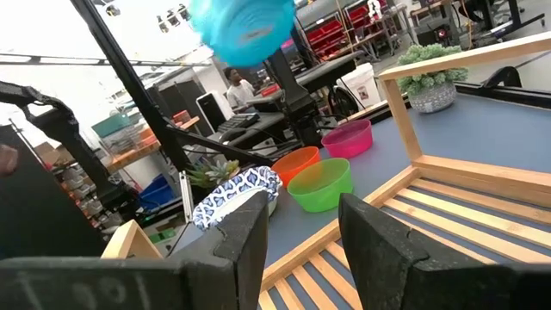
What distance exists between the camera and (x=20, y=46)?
2.67 m

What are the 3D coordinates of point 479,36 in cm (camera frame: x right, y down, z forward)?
(215.1, -129.3, 298.7)

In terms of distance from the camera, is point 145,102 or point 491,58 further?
point 145,102

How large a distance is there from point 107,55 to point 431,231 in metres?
0.75

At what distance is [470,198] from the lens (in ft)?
1.10

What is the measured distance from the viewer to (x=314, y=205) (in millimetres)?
464

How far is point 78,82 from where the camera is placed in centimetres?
312.7

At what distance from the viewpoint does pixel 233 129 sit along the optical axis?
1121mm

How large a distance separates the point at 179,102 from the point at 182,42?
95.3 cm

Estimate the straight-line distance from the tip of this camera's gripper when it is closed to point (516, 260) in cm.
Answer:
25.1

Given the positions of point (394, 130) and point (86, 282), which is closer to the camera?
point (86, 282)

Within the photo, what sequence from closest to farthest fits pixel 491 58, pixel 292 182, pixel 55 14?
pixel 491 58 → pixel 292 182 → pixel 55 14

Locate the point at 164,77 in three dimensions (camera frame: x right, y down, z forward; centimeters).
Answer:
(-162.7, -111.6, 391.6)

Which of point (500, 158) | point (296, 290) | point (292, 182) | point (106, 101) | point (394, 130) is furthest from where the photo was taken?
point (106, 101)

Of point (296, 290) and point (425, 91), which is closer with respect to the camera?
point (296, 290)

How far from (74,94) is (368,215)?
3835 millimetres

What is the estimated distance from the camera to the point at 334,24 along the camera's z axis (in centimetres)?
431.7

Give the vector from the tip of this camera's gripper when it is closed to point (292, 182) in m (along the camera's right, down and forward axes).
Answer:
(0.013, 0.031, 0.419)

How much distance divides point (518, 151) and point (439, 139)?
5.08 inches

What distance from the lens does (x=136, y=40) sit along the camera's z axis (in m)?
3.67

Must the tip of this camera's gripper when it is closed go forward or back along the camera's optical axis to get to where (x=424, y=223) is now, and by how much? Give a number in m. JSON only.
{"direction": "forward", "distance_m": 0.225}

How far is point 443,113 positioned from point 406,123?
0.816ft

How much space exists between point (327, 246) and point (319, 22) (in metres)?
4.53

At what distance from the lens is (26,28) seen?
2.70 m

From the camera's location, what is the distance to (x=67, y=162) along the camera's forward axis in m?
2.66

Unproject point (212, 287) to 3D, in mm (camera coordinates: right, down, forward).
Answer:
(-11, 21, 46)

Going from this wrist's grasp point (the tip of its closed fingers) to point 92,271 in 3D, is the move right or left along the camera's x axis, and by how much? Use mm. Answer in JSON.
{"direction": "left", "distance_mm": 34}
